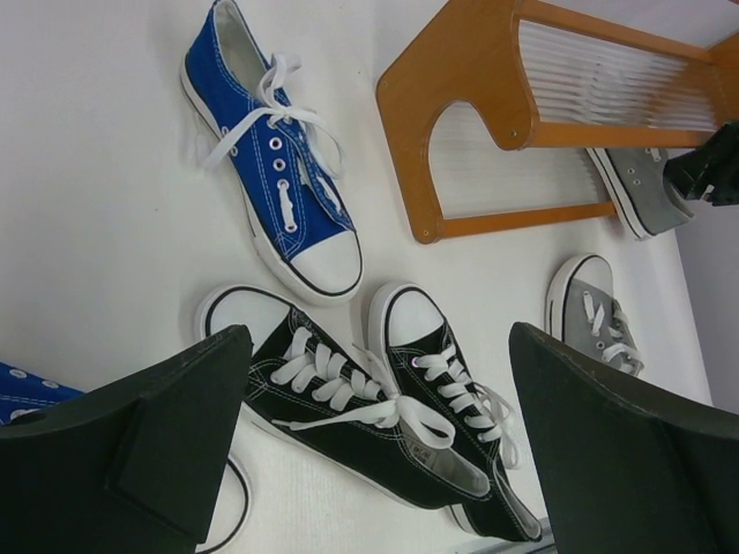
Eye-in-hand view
With pixel x growing to the right, is the blue sneaker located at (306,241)'s x-coordinate smaller or larger than the gripper's in the camera image?
Answer: Smaller.
Which word, left or right, makes 'the blue sneaker is not to the ___ of the gripper' true from the camera's view?
Answer: Right.
Were the black shoe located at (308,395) dragged directly away from the gripper, would it drift left or right in this view?
Answer: Left.
